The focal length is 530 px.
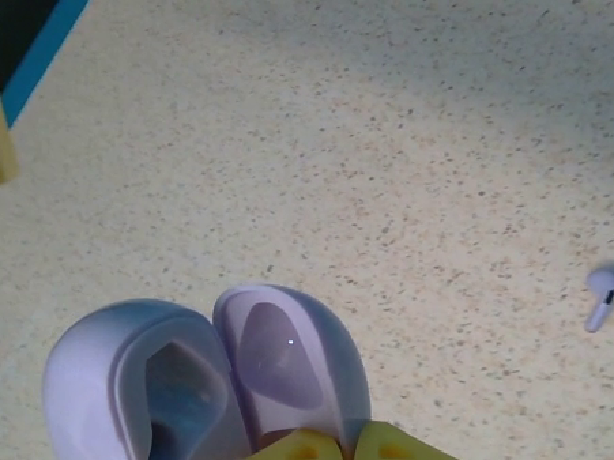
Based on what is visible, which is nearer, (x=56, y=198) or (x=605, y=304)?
(x=605, y=304)

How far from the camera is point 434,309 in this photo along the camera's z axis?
30.3 centimetres

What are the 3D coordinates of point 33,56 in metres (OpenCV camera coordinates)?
(-0.316, -0.200, 0.644)

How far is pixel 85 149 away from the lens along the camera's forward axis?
518 mm

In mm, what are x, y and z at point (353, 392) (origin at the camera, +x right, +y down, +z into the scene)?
(7, 26, 84)

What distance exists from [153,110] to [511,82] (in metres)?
0.31

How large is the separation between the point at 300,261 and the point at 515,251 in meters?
0.14

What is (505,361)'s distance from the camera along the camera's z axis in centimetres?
27.4

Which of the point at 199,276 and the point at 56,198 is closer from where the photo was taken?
the point at 199,276

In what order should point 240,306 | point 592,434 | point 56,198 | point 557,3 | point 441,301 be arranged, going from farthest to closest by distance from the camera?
1. point 56,198
2. point 557,3
3. point 441,301
4. point 592,434
5. point 240,306

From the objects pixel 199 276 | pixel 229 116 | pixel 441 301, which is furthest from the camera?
pixel 229 116

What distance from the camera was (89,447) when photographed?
86 millimetres

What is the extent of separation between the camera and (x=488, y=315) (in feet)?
0.94

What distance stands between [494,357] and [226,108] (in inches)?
11.36

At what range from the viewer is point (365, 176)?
0.36 m

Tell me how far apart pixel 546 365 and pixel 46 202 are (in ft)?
1.50

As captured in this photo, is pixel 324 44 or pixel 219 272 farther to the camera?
pixel 324 44

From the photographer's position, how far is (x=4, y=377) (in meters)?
0.46

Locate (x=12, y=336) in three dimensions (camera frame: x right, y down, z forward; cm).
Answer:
(-25.6, 9.4, 47.5)

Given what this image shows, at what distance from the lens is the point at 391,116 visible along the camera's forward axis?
14.30 inches

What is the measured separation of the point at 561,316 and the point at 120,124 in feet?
1.35

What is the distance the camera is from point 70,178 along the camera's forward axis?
1.686 feet

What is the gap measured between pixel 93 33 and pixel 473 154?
1.460 feet
